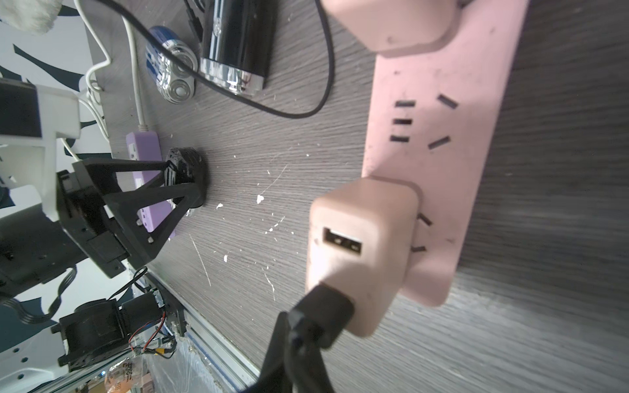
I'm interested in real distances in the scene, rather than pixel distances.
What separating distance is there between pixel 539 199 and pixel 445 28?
0.07 m

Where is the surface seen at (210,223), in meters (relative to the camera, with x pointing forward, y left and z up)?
(0.284, 0.120, -0.031)

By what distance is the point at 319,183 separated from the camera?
0.517ft

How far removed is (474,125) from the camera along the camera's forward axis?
8.0cm

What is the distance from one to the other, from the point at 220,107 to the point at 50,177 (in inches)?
5.62

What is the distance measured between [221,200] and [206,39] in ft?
0.48

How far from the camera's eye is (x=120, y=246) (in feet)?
0.64

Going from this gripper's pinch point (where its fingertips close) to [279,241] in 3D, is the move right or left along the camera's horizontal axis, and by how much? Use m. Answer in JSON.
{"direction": "left", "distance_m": 0.023}

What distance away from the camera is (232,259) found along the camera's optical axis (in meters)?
0.26

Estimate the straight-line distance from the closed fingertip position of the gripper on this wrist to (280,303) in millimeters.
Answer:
129

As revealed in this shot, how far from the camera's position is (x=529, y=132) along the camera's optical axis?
0.09m

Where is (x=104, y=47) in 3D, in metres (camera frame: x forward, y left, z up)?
(0.448, 0.405, 0.287)

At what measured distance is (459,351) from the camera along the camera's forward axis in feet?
0.39

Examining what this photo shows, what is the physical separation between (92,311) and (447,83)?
54.2cm

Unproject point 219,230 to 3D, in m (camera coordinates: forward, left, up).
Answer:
(0.271, 0.103, -0.038)

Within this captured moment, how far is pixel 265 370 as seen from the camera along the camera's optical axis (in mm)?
67

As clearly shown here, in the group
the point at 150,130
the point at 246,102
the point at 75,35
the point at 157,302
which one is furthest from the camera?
the point at 75,35

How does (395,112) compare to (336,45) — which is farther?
(336,45)

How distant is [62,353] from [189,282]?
19.8 cm

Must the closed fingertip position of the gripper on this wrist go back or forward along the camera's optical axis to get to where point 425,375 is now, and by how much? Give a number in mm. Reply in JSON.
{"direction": "forward", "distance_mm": 37}

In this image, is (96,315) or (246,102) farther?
(96,315)

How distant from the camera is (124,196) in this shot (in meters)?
0.20

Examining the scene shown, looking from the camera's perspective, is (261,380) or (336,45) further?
(336,45)

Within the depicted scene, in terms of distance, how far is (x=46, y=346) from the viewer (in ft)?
1.05

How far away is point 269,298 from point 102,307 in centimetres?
35.5

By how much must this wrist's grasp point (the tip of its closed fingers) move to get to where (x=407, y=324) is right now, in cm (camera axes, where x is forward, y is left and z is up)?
(3.9, -6.3, -2.2)

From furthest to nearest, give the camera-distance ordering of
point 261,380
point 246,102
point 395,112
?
point 246,102 > point 395,112 > point 261,380
